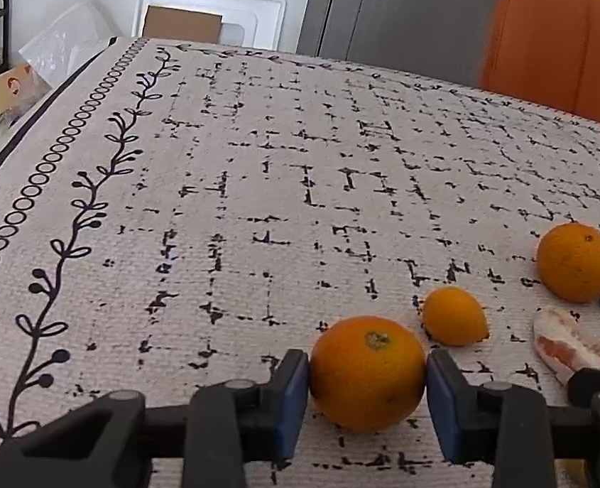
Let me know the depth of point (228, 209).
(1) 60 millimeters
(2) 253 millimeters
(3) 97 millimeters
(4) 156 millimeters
2
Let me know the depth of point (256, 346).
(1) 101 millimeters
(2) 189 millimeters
2
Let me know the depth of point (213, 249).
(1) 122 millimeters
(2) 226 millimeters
2
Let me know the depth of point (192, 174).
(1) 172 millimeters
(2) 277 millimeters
2
